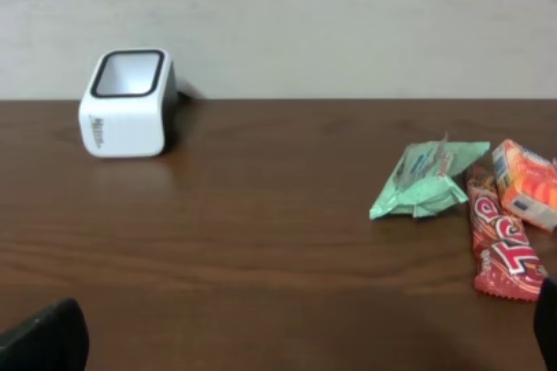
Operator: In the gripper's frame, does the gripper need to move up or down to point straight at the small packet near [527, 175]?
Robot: Down.
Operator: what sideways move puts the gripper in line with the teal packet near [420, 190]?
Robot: Right by 0.10 m.
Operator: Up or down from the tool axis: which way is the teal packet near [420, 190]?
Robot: Down.
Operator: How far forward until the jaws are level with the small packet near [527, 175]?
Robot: Approximately 0.26 m.
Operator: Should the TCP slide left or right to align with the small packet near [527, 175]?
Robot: Right.
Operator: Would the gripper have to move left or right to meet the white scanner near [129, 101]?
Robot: Left.
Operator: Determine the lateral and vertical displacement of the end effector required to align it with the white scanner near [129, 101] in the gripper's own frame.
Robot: Left by 0.18 m / down by 0.06 m.
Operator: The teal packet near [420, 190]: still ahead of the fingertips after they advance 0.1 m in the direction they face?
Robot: Yes.
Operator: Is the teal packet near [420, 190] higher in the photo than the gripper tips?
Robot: Yes.
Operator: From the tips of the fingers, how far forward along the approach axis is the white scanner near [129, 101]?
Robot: Approximately 0.37 m.
